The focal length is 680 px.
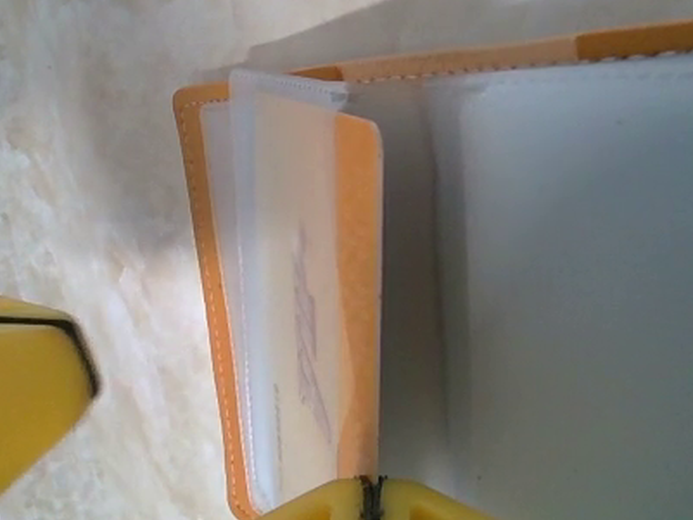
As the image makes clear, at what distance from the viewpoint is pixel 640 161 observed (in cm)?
6.9

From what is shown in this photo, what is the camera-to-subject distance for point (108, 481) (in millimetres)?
277

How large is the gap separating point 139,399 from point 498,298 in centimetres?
16.8

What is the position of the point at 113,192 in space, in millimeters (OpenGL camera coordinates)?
(-68, 20, -202)

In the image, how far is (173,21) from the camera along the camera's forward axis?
151 millimetres

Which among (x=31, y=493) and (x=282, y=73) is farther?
(x=31, y=493)

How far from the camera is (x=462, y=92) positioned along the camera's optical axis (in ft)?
0.295

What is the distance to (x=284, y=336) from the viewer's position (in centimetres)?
13.1

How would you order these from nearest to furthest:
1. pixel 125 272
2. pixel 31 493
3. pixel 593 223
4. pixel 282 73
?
pixel 593 223 → pixel 282 73 → pixel 125 272 → pixel 31 493

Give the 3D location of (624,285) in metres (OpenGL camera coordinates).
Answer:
(0.031, -0.003, -0.074)

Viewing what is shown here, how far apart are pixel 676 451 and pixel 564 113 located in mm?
42

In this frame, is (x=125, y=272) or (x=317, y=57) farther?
(x=125, y=272)

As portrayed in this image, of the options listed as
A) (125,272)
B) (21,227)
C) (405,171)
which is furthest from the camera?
(21,227)

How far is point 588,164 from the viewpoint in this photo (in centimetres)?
7.4

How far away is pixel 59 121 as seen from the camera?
223mm

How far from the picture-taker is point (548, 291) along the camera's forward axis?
0.269 feet

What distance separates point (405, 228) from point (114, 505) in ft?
0.744

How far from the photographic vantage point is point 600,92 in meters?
0.073

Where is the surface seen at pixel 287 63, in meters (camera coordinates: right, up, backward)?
(-0.011, 0.036, -0.123)

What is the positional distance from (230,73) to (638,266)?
93 mm

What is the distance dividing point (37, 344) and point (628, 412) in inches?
3.29

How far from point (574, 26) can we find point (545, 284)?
0.031 metres

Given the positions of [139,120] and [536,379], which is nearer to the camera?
[536,379]
